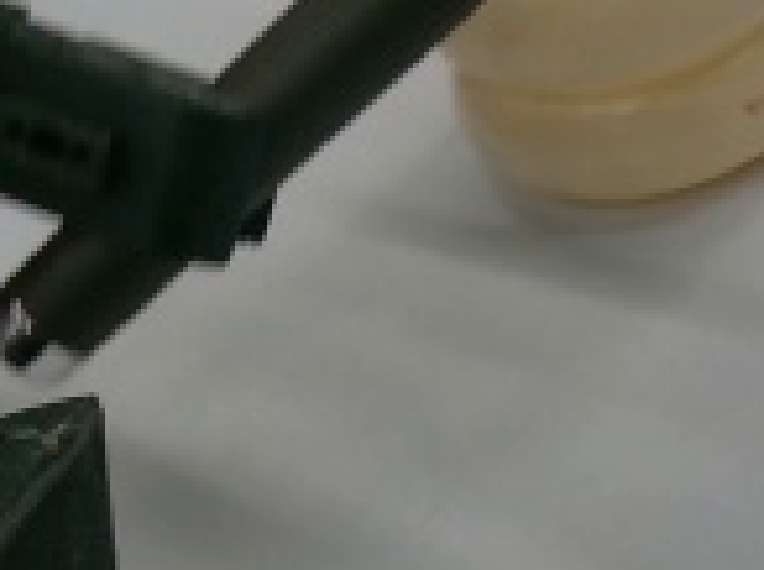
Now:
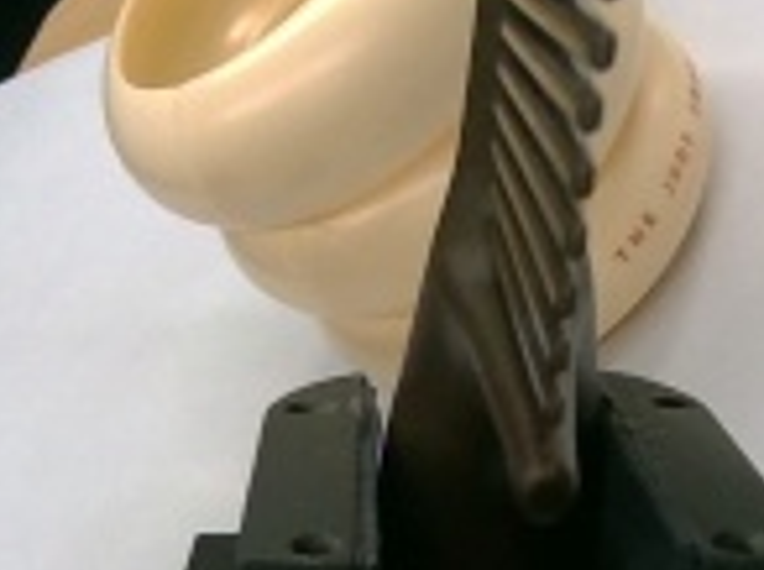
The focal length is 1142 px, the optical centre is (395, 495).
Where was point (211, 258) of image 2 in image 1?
hidden
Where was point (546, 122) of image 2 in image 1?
moved
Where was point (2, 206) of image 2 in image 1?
out of view
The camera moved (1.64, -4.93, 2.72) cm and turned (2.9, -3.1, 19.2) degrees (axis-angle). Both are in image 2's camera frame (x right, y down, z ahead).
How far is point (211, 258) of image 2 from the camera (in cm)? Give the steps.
In image 1: hidden, so can't triangulate
Depth by eye: about 36.9 cm
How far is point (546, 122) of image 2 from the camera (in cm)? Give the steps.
In image 1: it moved, so can't triangulate
Depth by eye: about 8.2 cm
